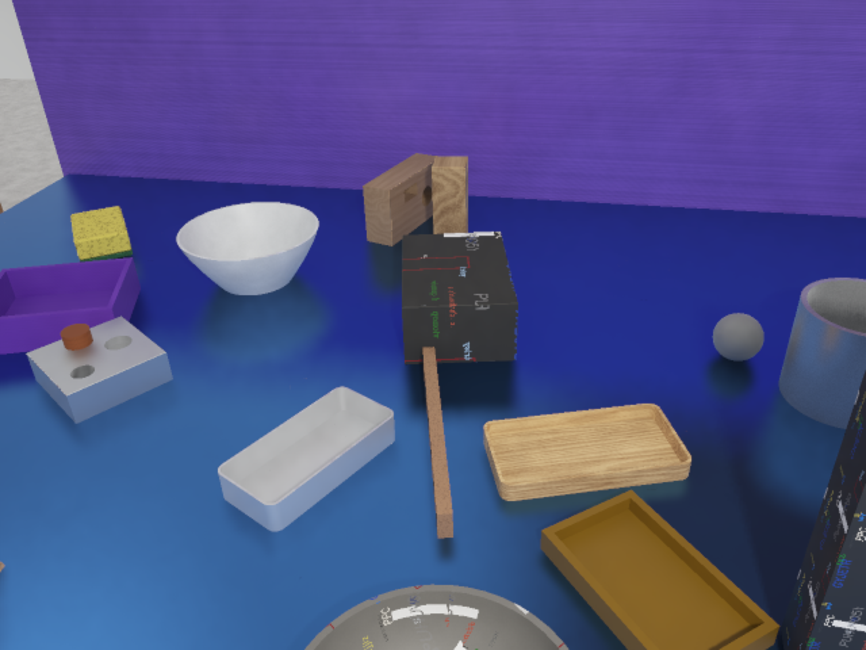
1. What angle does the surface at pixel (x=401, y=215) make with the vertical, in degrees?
0
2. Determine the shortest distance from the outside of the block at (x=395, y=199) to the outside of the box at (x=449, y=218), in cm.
3.4
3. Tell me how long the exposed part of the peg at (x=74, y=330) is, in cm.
1.3
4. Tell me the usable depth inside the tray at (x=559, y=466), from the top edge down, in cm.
1.3
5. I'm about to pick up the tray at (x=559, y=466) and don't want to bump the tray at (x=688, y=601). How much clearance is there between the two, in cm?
2.0
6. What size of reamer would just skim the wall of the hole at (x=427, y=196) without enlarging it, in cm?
2.6
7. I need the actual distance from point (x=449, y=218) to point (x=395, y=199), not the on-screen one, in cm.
6.9
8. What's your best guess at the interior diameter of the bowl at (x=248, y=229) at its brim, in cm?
14.5
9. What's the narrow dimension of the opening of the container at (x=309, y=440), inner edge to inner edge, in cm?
5.9
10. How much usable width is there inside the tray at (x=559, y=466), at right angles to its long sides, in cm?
6.9
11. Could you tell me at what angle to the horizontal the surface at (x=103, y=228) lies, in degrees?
1
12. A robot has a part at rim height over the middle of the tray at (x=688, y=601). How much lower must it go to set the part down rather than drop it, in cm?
1.1
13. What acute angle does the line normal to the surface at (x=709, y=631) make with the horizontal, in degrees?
90
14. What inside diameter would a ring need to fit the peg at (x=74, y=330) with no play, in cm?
2.4
